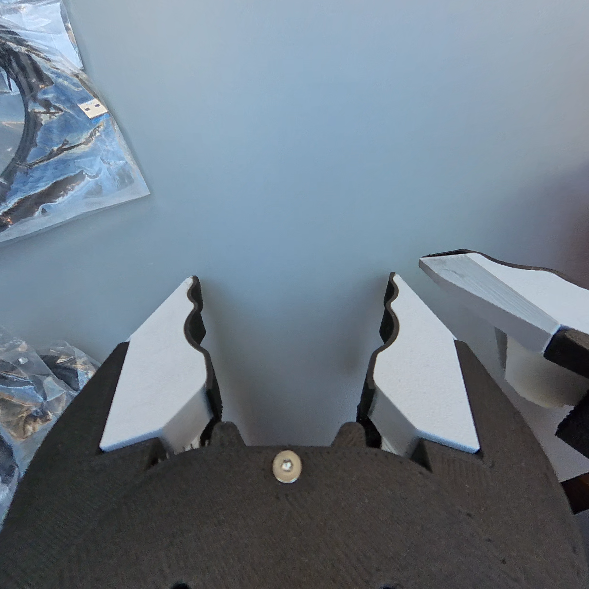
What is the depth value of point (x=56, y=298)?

The depth is 6.0 in.

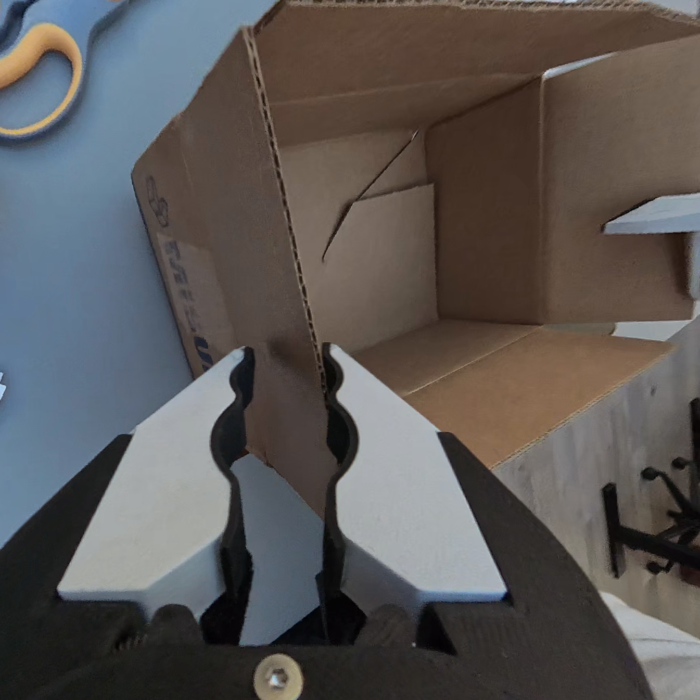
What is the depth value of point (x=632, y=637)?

The depth is 12.5 in.

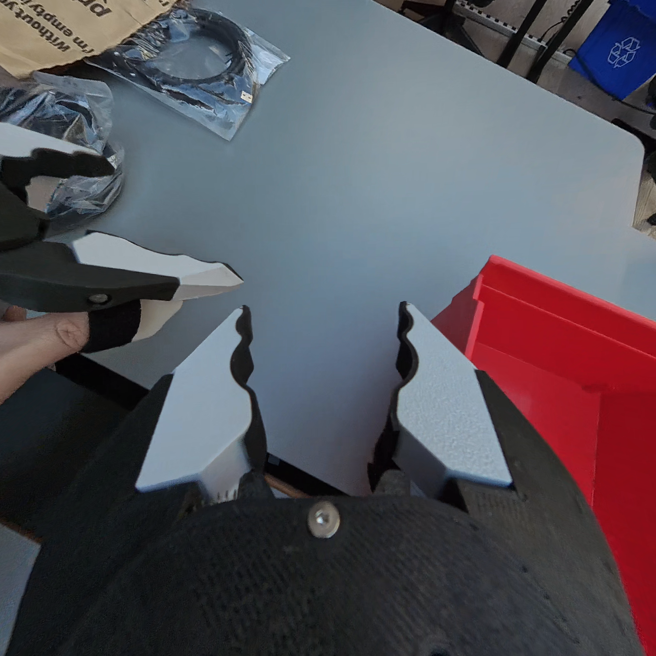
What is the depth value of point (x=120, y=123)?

The depth is 11.1 in.

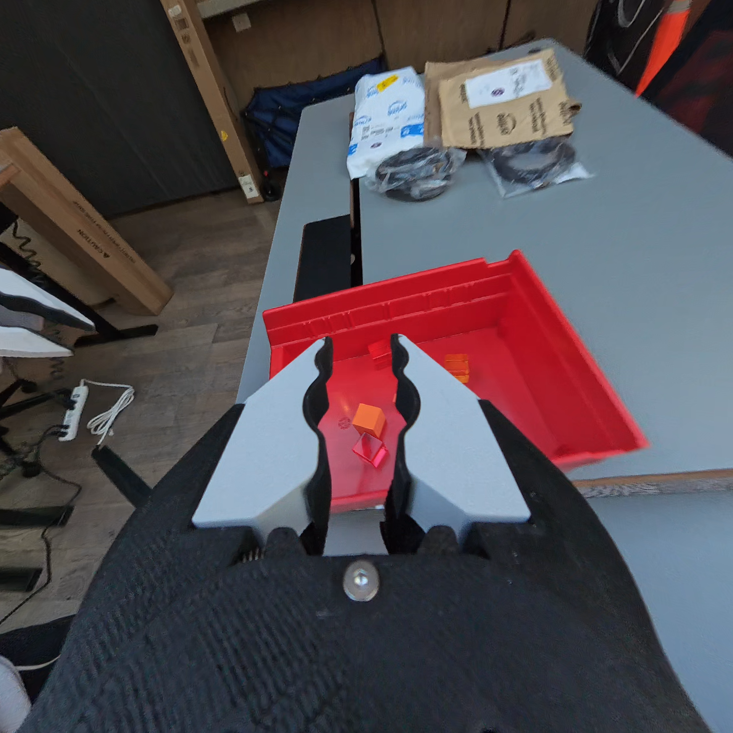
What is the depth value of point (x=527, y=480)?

The depth is 2.8 in.

